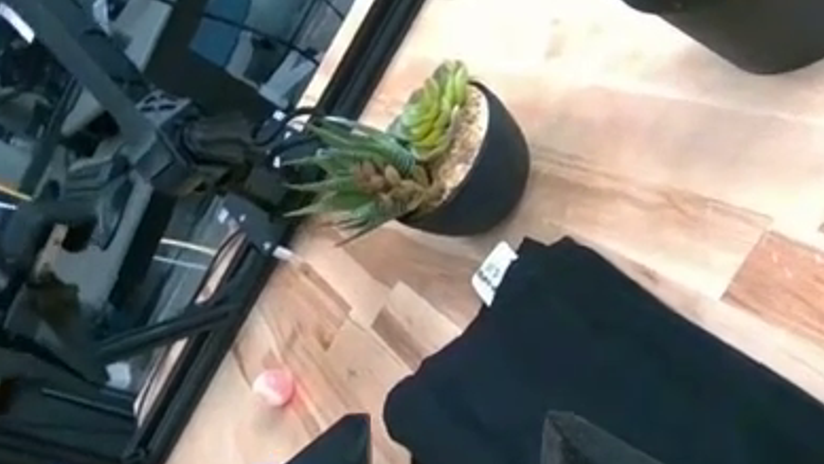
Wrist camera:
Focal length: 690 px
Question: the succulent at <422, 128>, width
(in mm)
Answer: Something like 58mm.

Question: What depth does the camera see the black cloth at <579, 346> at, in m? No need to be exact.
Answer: Estimated at 0.36m.

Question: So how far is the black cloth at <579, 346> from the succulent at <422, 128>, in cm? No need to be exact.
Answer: I get 17cm.

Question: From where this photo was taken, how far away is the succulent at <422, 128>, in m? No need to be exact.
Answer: I'd estimate 0.43m.

